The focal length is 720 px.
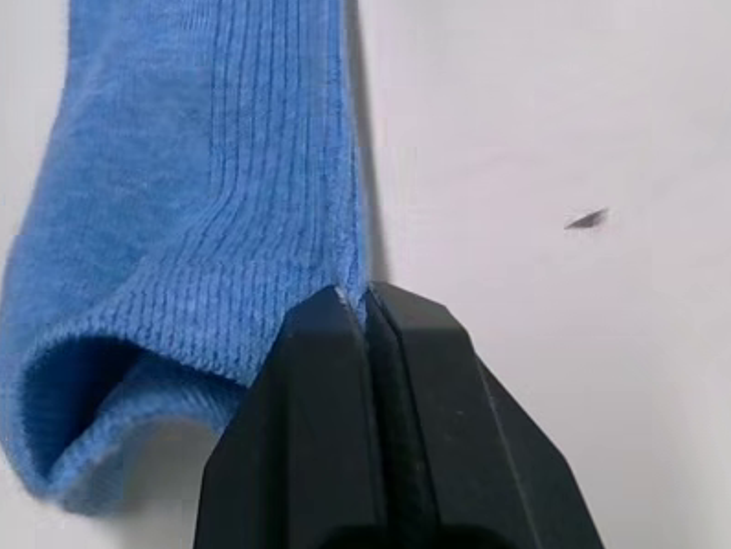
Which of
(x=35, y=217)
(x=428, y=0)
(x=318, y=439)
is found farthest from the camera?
(x=428, y=0)

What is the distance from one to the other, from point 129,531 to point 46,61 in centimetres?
10.3

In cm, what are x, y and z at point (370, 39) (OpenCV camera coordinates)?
(0.1, -5.1, 15.3)

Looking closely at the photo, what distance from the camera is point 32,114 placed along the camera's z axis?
150mm

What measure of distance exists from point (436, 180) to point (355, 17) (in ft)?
0.14

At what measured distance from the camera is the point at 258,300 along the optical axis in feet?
0.34

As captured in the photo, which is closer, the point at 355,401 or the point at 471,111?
the point at 355,401

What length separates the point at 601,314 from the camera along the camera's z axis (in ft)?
0.45

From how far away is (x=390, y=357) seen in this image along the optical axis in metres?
0.08

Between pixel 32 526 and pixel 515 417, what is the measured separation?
0.09m

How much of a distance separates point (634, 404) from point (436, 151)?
0.06 metres

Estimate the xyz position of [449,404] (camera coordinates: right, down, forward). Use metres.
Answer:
(0.008, 0.012, 0.070)

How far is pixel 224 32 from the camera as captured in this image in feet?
0.46

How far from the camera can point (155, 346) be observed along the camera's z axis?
0.311 ft

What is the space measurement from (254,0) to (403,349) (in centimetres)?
9.6

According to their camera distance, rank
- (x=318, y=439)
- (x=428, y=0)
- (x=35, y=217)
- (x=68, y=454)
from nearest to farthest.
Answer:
(x=318, y=439), (x=68, y=454), (x=35, y=217), (x=428, y=0)

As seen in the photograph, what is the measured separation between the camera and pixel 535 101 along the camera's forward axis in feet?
0.49

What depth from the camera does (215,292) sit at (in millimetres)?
102

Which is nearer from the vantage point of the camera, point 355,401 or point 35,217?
point 355,401

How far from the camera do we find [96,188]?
0.13m

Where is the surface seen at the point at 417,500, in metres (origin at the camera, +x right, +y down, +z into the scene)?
(0.004, 0.019, 0.063)
